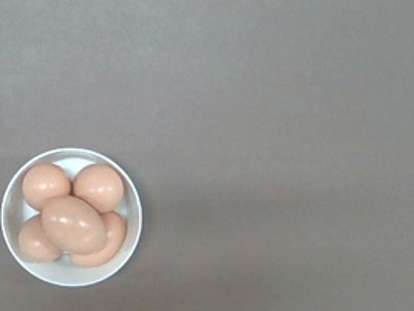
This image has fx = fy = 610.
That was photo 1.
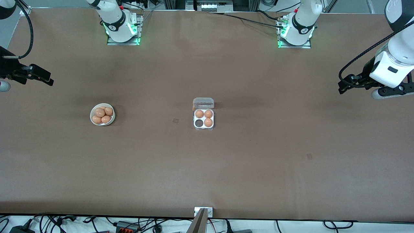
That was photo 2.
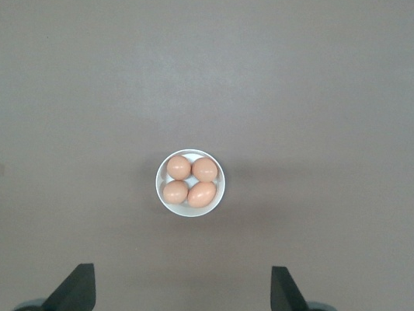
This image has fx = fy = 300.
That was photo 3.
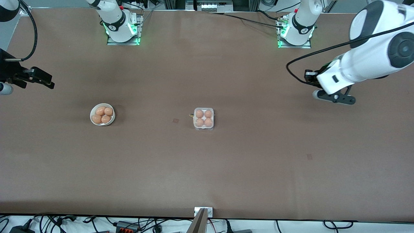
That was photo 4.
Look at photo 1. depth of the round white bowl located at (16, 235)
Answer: About 505mm
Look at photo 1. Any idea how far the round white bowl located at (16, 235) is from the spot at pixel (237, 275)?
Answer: About 208mm
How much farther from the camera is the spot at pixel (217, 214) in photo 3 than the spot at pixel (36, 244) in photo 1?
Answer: 83mm
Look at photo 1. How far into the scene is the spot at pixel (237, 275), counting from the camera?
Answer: About 569mm
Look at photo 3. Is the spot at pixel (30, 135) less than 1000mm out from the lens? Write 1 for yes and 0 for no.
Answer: 1
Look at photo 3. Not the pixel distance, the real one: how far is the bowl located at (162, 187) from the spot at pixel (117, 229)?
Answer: About 135mm
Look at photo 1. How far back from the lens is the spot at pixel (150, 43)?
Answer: About 536mm
